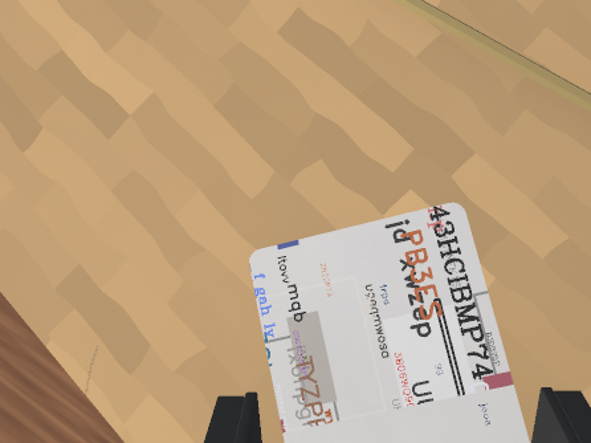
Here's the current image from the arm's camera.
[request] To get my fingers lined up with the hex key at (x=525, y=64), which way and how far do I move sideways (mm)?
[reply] Right 32 millimeters
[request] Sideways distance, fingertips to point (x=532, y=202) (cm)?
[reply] Right 3.3 centimeters
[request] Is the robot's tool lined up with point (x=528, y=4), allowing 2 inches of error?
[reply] No
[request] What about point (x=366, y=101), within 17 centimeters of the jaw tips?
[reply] Yes
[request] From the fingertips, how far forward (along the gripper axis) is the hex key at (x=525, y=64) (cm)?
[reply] 4.1 centimeters
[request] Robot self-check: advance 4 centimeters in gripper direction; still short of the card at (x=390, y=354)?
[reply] No
